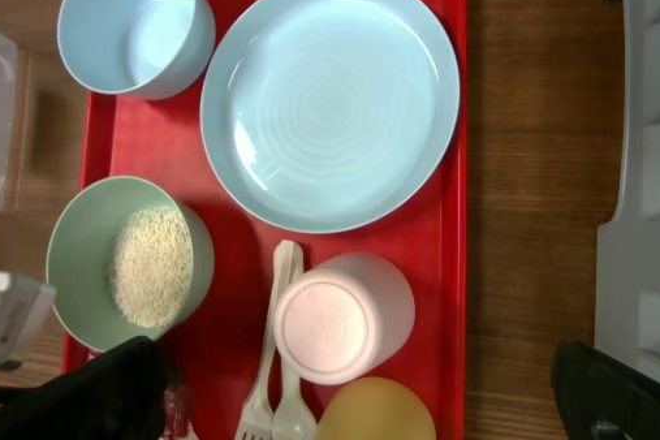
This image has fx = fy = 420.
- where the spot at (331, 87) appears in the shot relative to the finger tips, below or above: above
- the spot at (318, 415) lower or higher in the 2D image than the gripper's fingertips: lower
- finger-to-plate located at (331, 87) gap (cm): 24.7
